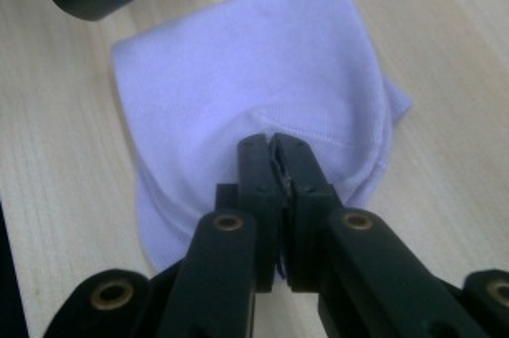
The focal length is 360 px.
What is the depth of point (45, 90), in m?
0.143
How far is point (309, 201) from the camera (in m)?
0.068
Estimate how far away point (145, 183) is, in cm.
12.9
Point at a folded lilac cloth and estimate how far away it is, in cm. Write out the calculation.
Location: (251, 90)
Endpoints: (135, 152), (382, 74)
Size in the image = √((382 - 135)² + (152 - 74)²) = 259 px
Actual size ≈ 7.5 cm
Distance = focal length · actual size / size in the image = 360 · 7.5 / 259 = 10.4 cm
